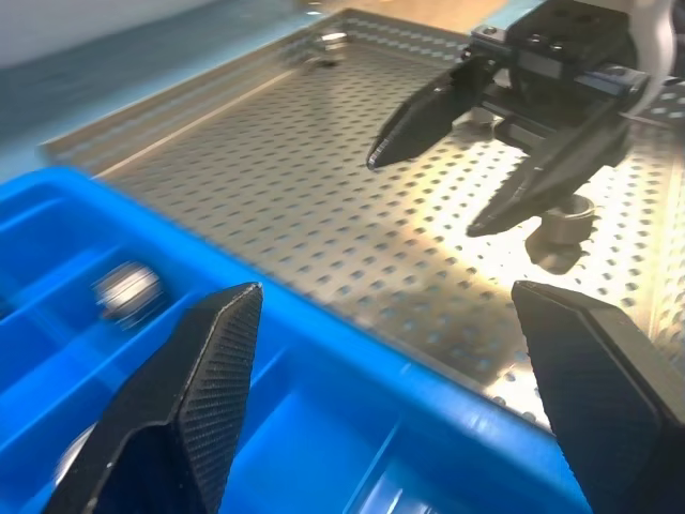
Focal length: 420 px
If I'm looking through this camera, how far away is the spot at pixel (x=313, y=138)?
About 38.5 cm.
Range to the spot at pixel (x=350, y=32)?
About 53.6 cm.
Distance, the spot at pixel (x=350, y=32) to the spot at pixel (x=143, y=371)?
About 56.3 cm.
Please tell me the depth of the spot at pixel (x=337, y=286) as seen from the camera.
About 26.2 cm.
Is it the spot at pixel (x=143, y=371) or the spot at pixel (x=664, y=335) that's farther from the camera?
The spot at pixel (x=664, y=335).
